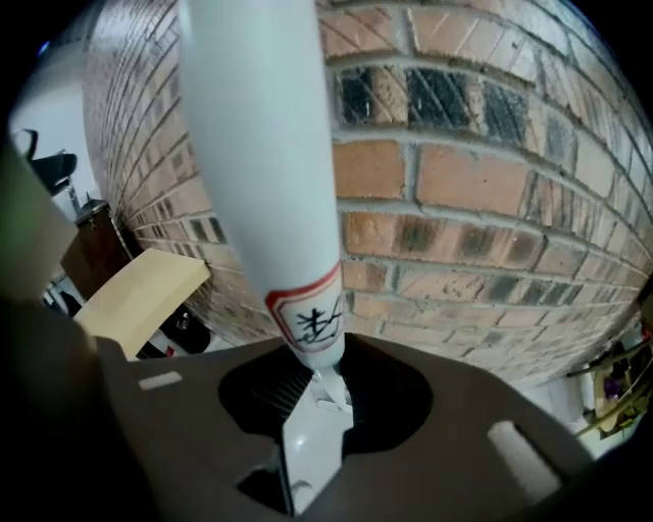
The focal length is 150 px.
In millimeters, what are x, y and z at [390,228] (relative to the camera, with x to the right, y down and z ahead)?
(60, -29, 144)

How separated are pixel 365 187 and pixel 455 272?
13.8cm

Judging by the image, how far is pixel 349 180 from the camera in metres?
0.129

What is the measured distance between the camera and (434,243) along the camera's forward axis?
137 millimetres

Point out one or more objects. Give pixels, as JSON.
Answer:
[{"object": "broom", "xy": [265, 153]}]

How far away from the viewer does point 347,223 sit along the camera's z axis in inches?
6.08

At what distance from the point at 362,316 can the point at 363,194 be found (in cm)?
18.8

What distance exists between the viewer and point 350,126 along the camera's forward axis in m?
0.101

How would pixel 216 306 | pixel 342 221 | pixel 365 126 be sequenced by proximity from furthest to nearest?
pixel 216 306, pixel 342 221, pixel 365 126

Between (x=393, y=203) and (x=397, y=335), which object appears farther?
(x=397, y=335)

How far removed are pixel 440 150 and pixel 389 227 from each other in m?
0.082

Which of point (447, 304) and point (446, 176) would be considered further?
point (447, 304)

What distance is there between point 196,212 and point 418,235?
33.6cm

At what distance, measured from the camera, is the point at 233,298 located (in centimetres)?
36.7

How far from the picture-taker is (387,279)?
182 mm

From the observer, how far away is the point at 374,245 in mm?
159

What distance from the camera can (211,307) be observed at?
51.8cm

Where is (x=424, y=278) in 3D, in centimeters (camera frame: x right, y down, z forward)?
(11.3, 2.4, 16.4)
